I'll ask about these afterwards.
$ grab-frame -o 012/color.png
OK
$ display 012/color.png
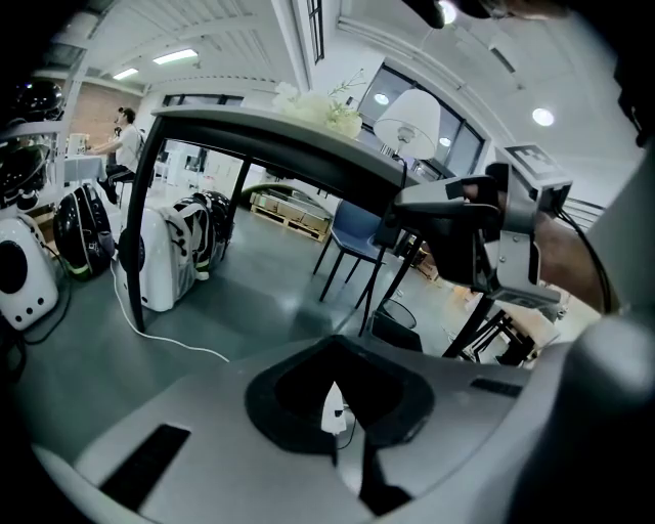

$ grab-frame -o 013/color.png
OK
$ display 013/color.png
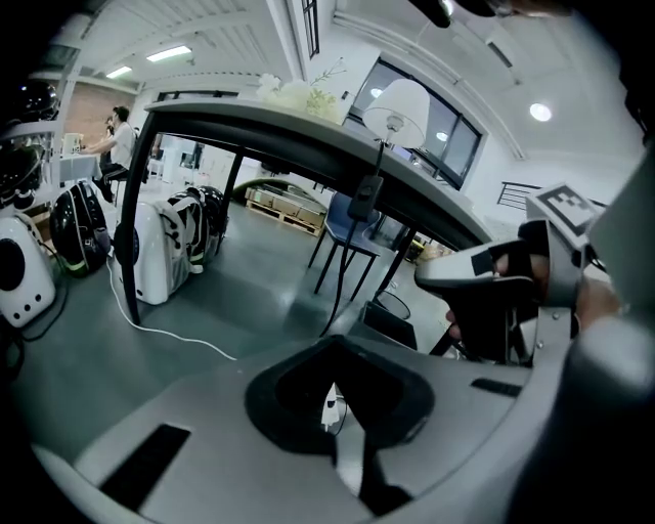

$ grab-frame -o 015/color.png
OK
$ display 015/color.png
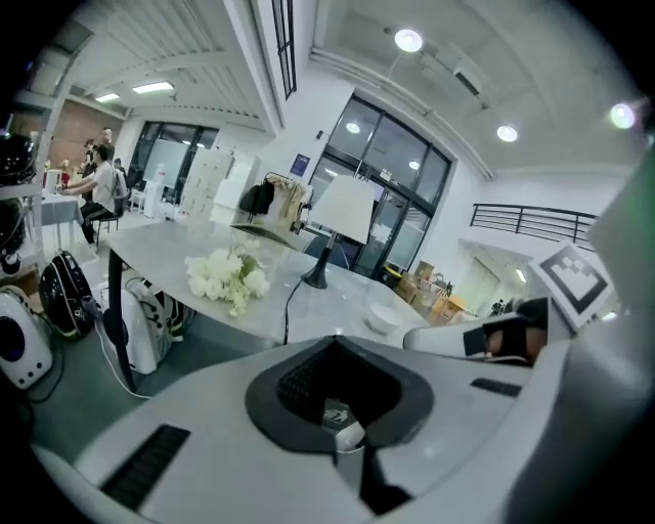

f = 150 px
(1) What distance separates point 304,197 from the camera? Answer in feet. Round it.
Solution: about 10 ft
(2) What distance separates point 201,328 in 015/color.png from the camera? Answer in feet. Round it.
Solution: about 3 ft
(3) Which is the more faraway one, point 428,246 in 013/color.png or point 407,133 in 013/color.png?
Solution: point 428,246 in 013/color.png
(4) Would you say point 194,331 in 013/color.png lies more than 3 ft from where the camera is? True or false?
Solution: false
